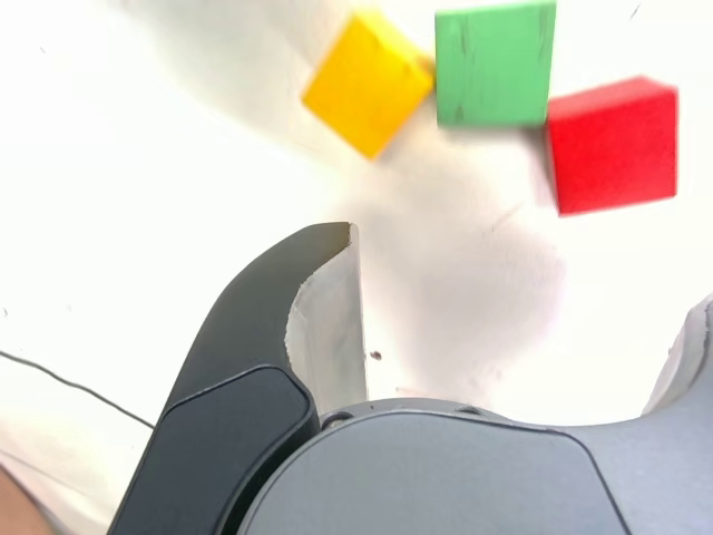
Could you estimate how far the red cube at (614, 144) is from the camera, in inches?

6.1 in

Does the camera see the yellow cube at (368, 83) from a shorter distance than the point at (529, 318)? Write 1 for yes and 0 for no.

1

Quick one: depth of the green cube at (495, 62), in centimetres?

15.3 cm

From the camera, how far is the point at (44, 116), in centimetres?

26.7 cm

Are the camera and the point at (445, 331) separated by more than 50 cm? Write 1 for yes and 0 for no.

0

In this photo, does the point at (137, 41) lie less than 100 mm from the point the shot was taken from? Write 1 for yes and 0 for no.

0

